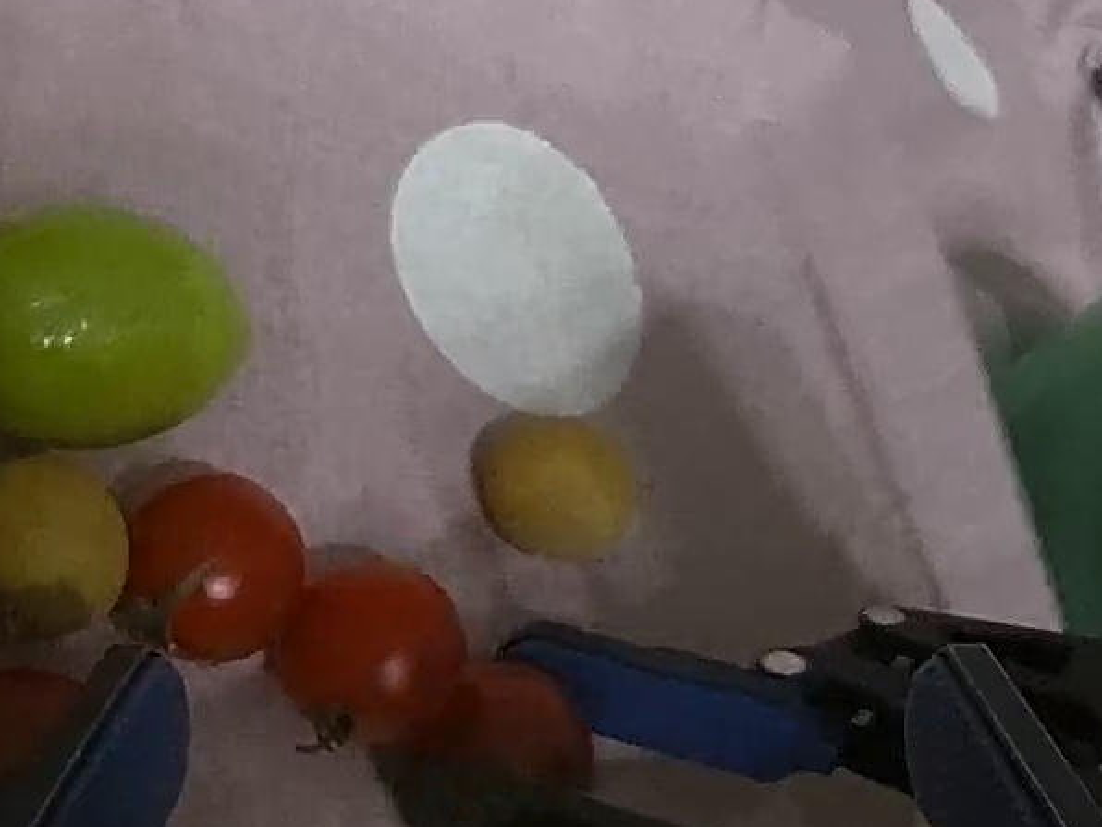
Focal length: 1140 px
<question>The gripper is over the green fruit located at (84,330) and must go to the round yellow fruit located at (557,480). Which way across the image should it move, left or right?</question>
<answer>Right</answer>
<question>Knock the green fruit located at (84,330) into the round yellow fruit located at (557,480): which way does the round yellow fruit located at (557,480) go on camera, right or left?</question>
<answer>Right</answer>
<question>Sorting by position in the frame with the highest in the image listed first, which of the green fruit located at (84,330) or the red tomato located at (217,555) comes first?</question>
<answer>The green fruit</answer>
